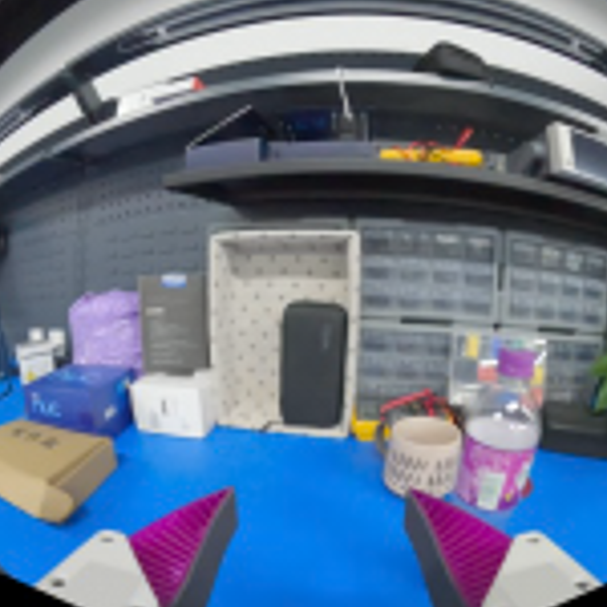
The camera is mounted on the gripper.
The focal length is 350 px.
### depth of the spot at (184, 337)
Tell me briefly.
Roughly 65.9 centimeters.

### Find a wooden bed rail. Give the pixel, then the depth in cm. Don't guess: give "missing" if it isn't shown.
missing

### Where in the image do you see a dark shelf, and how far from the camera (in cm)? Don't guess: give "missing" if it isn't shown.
(370, 171), 49.8 centimeters

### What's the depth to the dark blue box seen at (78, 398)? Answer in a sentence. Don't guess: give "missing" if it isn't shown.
I'd estimate 48.4 centimeters.

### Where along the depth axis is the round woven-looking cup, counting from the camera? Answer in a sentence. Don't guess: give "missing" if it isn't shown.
It's about 37.0 centimeters away.

